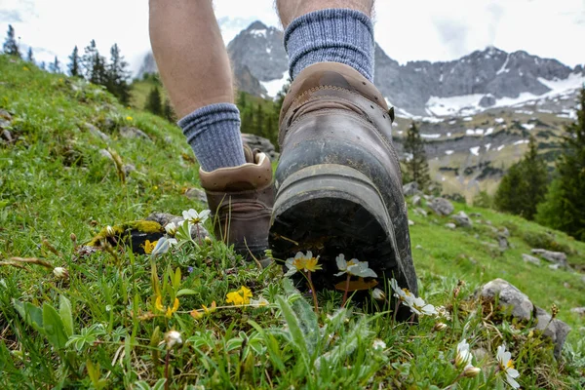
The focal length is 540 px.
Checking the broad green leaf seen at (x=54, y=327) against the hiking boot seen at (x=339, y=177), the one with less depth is the broad green leaf.
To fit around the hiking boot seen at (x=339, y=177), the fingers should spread 0.101 m.
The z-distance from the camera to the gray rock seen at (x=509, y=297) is 0.629 m.
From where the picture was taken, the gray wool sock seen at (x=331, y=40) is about 0.570 m away.
